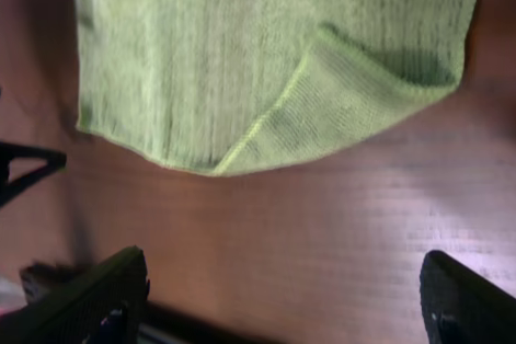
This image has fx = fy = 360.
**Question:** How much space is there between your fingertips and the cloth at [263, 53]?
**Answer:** 4.8 inches

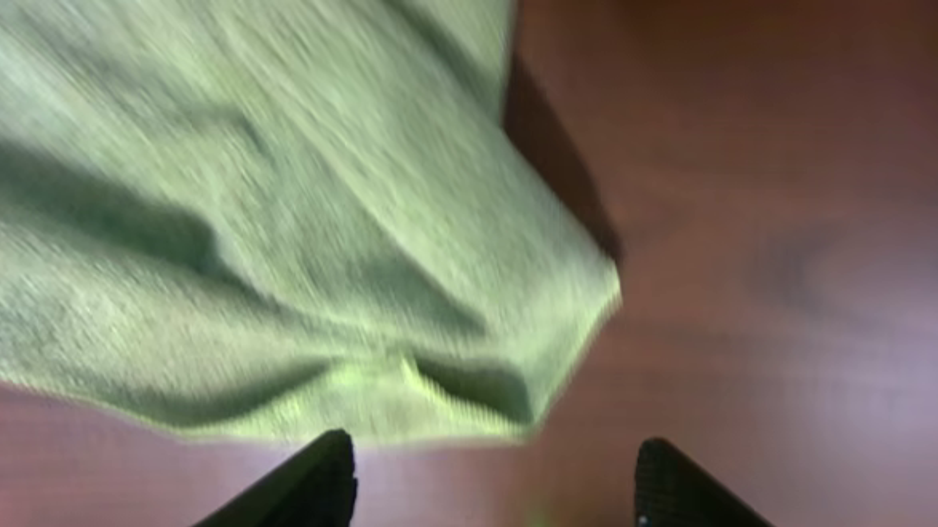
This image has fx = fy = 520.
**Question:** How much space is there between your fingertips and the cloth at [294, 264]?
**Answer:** 5.0 inches

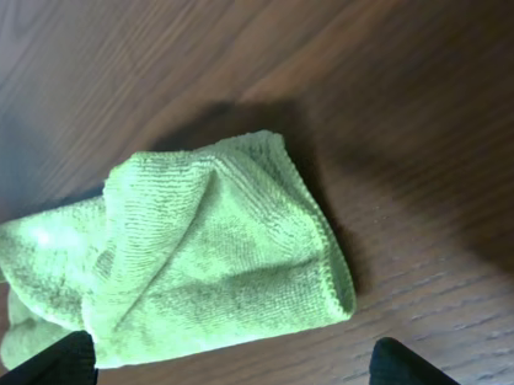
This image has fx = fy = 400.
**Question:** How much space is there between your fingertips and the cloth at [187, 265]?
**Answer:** 4.1 inches

